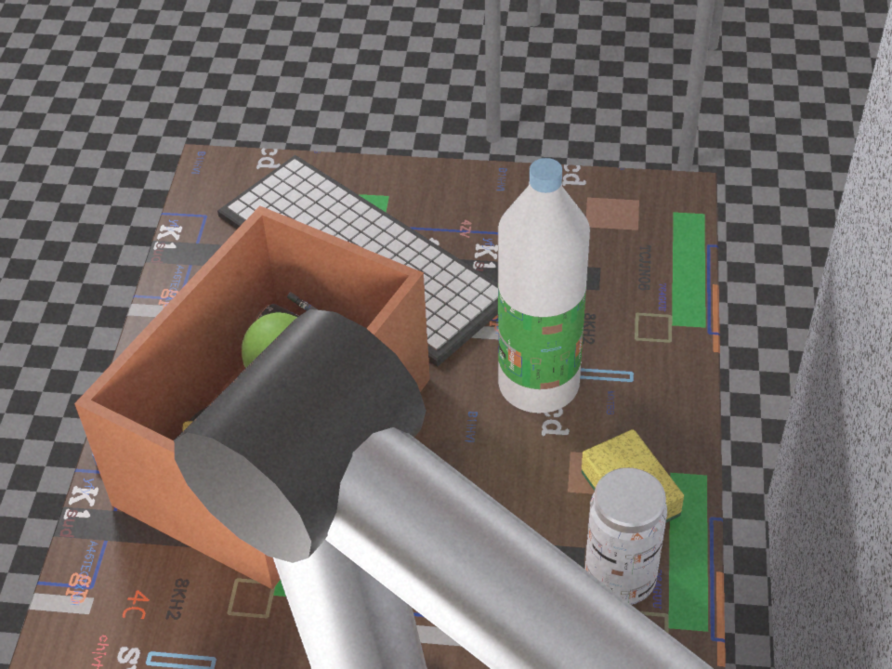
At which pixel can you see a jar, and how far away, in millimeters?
(626, 532), 1287 millimeters

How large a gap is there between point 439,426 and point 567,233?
285 mm

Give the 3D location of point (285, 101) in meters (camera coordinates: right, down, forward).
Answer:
(-0.328, -0.476, 2.952)

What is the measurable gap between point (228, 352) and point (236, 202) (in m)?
0.26

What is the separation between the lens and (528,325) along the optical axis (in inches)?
56.45

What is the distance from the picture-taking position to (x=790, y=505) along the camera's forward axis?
80.71 inches

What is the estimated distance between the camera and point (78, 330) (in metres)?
2.56

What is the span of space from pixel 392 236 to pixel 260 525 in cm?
93.8

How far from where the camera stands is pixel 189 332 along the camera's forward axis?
57.50 inches

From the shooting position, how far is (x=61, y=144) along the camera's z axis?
113.62 inches

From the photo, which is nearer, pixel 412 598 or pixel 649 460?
pixel 412 598

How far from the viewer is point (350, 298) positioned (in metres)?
1.52

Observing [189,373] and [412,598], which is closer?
[412,598]

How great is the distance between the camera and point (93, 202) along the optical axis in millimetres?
2775

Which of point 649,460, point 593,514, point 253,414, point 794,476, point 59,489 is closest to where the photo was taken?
point 253,414

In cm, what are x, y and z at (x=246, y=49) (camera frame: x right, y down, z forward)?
(-42.3, -60.5, 306.6)

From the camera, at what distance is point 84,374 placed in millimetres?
2495

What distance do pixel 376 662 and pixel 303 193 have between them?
0.92 meters
